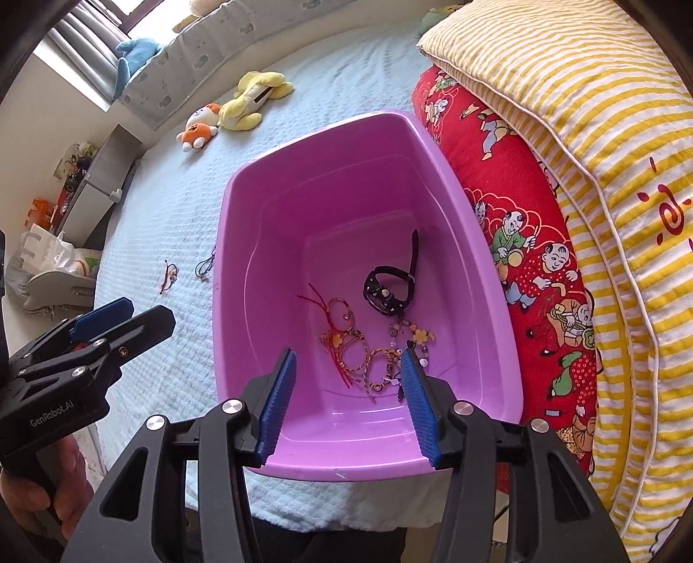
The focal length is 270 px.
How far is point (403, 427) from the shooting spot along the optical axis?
31.3cm

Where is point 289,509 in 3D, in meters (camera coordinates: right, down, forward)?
(-0.099, 0.357, 0.329)

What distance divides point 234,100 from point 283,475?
2.856ft

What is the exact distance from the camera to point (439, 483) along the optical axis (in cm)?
28.6

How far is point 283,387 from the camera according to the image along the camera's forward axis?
0.324 ft

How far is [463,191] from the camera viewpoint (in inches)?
7.96

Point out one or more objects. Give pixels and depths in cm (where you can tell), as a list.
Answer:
- purple plastic bin [230,277]: 27.1 cm
- red cord bracelet [336,318]
- black watch [386,292]: 33.6 cm
- black cord [207,266]

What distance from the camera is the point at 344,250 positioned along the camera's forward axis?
1.412 feet

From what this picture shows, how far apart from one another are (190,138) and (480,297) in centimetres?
94.0

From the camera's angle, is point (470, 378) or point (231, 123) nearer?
point (470, 378)

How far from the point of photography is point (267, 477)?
0.36 metres

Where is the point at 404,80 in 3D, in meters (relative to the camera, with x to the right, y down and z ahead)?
(0.145, -0.560, 0.514)

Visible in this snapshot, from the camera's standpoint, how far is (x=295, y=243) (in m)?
0.44

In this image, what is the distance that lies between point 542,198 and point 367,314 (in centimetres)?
28.4

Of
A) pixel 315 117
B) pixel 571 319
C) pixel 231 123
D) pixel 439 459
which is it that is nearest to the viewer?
pixel 439 459

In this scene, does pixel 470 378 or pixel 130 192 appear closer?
pixel 470 378

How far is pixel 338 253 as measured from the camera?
432 millimetres

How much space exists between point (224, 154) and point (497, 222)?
74.7 centimetres
